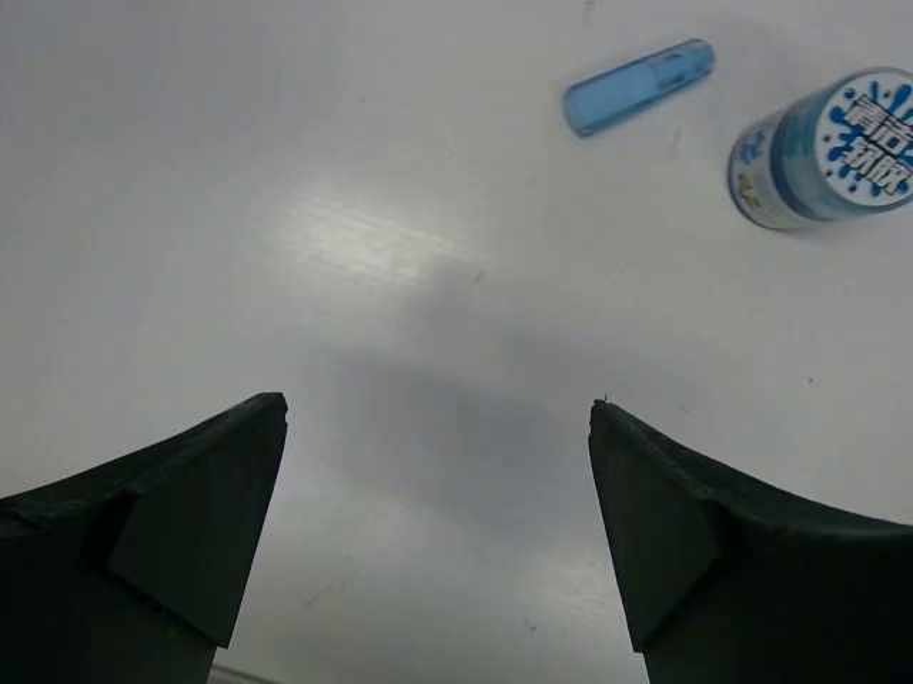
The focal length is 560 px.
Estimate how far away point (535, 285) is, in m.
0.316
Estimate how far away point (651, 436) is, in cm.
11.2
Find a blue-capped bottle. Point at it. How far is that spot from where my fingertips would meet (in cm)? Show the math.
Where the fingertips would meet: at (433, 409), depth ~ 14.9 cm
Blue-capped bottle: at (829, 160), depth ~ 24.7 cm
Forward = object depth - fingertip depth = 24.7 - 14.9 = 9.8 cm
Right of the fingertips ~ 17.2 cm
Down from the fingertips ~ -10.0 cm
Total distance = sqrt(forward**2 + right**2 + down**2) = sqrt(9.8**2 + 17.2**2 + (-10.0)**2) = 22.2 cm
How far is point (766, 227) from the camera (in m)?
0.318
